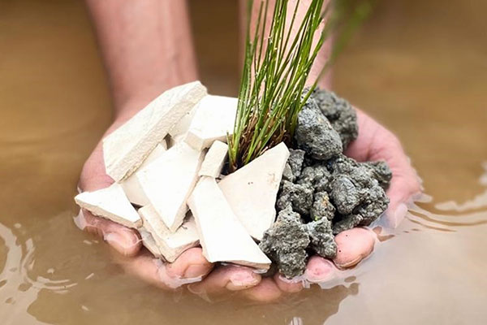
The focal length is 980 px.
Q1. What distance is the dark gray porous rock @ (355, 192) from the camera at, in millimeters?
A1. 523

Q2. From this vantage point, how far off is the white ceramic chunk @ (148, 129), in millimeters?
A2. 536

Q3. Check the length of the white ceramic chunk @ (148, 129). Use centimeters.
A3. 7.0

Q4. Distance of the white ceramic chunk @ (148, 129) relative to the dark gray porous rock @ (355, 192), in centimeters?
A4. 11.8

